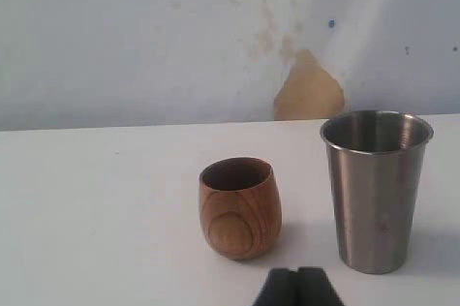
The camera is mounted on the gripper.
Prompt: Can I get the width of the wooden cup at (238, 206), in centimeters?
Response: 6.9

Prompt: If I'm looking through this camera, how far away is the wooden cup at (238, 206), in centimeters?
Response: 38.1

